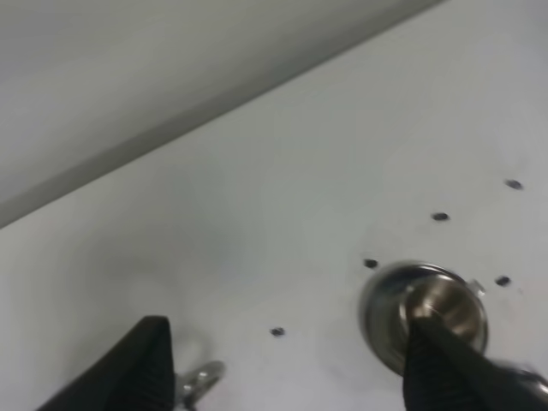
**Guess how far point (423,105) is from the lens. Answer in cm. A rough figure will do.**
50 centimetres, roughly.

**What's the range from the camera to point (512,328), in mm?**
Estimated at 409 millimetres.

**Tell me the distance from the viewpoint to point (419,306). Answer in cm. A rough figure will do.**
40 centimetres.

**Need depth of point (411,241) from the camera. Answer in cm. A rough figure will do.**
About 44 centimetres.

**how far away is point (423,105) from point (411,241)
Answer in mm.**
~142 millimetres

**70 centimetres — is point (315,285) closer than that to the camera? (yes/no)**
yes

